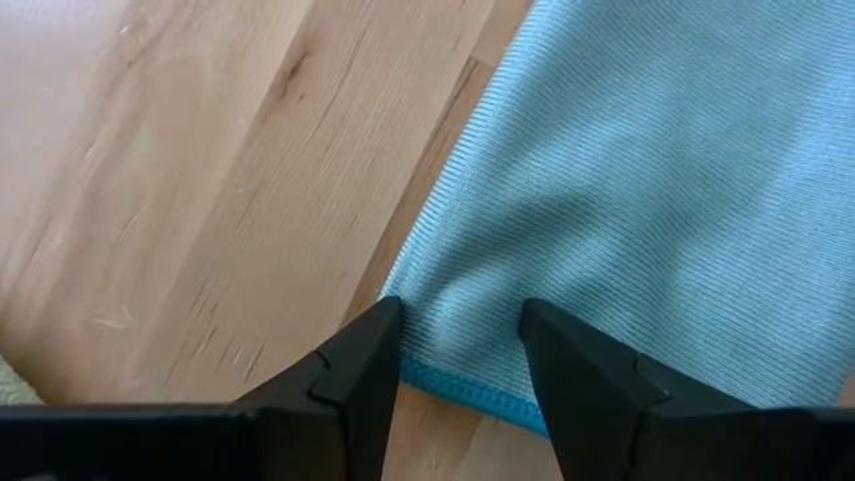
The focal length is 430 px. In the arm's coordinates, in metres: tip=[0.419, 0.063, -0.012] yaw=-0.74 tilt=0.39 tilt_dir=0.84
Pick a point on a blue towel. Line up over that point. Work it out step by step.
Blue towel: pixel (643, 199)
Going straight down, the gripper lands at: (470, 319)
Gap right in the image ≈ 0.040 m
Gap up in the image ≈ 0.029 m
Image right, in the arm's axes = (cos(yaw), sin(yaw)) = (cos(-0.74), sin(-0.74)) = (0.738, -0.674)
Image up, in the arm's axes = (-sin(yaw), cos(yaw)) = (0.674, 0.738)
Move = gap right × image right + gap up × image up = 0.040 × (0.738, -0.674) + 0.029 × (0.674, 0.738) = (0.049, -0.006) m
Goal = tip + move = (0.419, 0.063) + (0.049, -0.006) = (0.468, 0.057) m
Distance to move = √(0.049² + (-0.006)²) = 0.049 m
Lined up already (within 0.02 m)? 0.049 ≥ 0.02, so no
